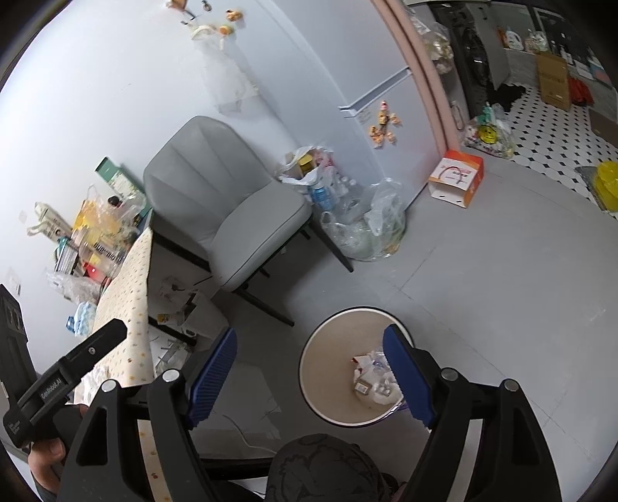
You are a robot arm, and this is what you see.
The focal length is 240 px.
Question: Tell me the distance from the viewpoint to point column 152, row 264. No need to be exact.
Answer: approx. 112cm

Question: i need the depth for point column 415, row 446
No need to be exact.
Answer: approx. 54cm

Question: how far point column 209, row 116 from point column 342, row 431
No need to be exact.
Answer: approx. 145cm

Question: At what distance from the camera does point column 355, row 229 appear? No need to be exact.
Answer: approx. 93cm

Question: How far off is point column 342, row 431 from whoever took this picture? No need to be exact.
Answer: approx. 70cm

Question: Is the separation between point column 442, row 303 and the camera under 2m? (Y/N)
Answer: Y

